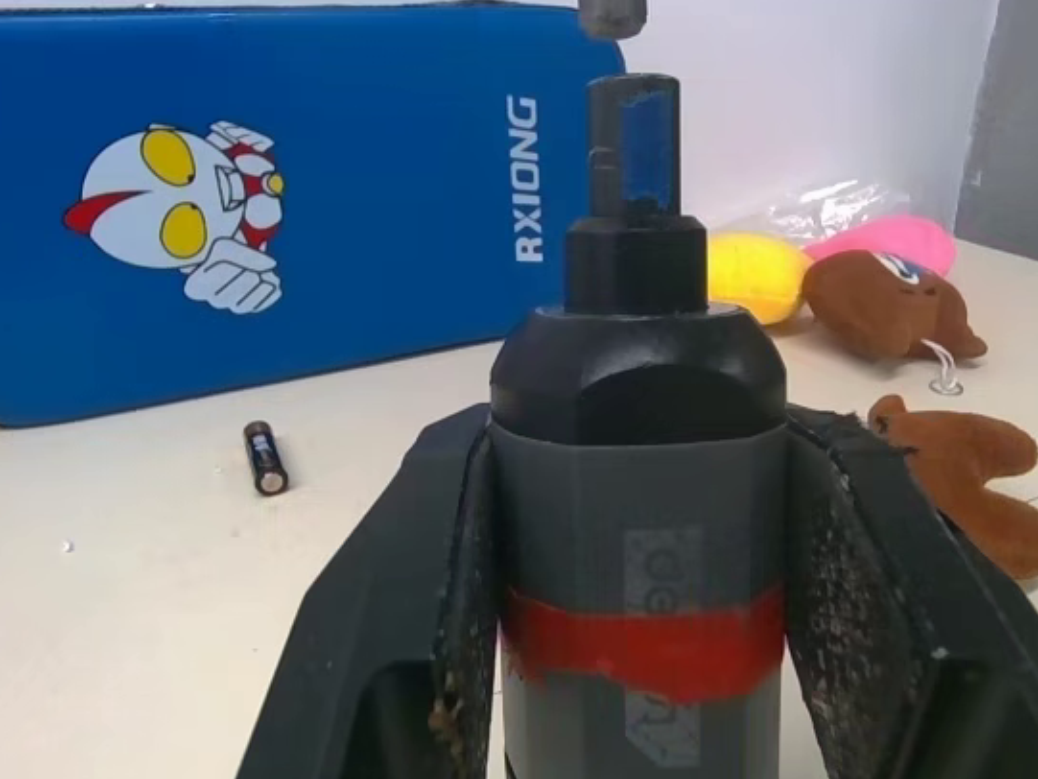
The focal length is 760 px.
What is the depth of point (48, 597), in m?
0.27
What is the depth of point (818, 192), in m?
0.69
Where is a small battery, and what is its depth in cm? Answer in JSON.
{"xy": [263, 459], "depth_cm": 33.1}
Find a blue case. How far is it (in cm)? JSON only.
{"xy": [240, 200], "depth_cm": 38.5}
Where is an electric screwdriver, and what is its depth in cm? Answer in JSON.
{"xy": [636, 524], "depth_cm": 7.8}
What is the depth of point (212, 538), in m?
0.30
